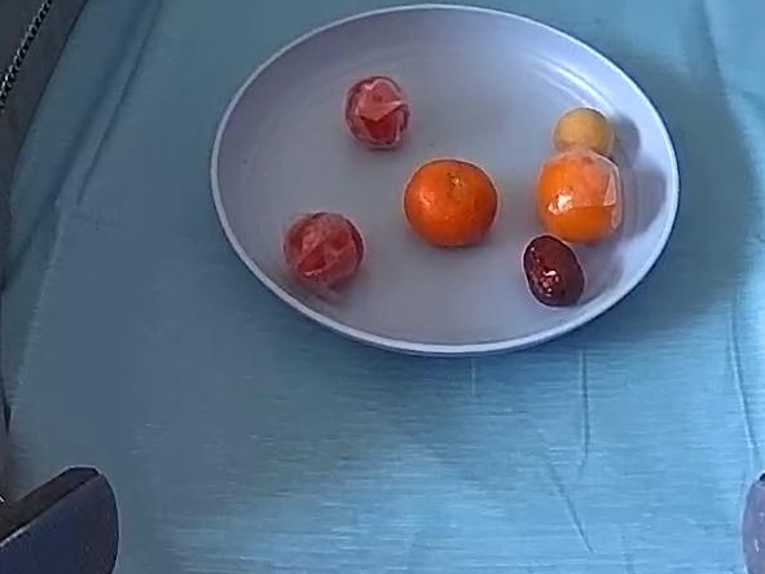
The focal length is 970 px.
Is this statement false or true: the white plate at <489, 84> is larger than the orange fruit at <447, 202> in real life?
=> True
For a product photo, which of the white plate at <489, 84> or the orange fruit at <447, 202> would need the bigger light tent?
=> The white plate
